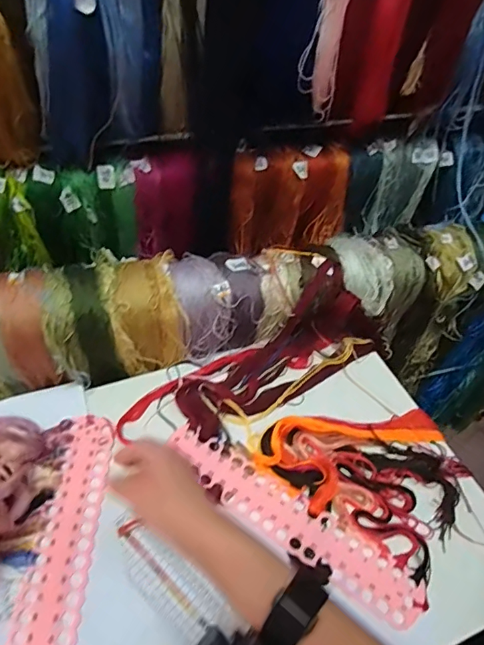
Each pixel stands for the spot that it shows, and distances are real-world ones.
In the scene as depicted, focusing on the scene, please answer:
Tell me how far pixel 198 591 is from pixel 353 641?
15.8cm

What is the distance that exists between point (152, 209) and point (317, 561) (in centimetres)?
48.8

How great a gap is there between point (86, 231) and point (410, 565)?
0.56 metres

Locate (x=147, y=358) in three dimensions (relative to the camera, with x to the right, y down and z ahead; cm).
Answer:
(-11.8, 4.6, 56.1)

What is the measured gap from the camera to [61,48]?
0.49 m

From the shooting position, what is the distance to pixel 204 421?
51.4cm

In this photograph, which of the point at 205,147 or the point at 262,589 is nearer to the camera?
the point at 262,589

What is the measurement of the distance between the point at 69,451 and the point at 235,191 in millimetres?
409

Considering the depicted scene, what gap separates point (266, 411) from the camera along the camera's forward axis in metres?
0.54

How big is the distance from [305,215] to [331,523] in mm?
449

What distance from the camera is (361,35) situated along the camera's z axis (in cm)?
56.8

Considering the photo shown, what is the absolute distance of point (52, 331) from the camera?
50.1 cm

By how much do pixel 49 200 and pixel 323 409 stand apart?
440 mm

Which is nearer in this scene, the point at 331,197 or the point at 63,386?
the point at 63,386

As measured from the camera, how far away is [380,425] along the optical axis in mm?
531

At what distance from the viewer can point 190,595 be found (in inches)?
15.83

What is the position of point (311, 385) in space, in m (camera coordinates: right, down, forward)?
(0.088, 0.080, 0.577)

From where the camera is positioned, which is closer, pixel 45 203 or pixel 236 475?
pixel 236 475

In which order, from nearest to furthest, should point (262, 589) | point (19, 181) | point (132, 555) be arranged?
point (262, 589), point (132, 555), point (19, 181)

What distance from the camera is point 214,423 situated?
51.4 centimetres

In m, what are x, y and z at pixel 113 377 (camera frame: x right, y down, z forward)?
(-0.157, 0.068, 0.548)

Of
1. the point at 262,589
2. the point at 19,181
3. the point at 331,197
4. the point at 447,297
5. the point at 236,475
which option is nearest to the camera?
the point at 262,589

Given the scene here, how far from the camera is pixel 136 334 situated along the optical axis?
532 millimetres
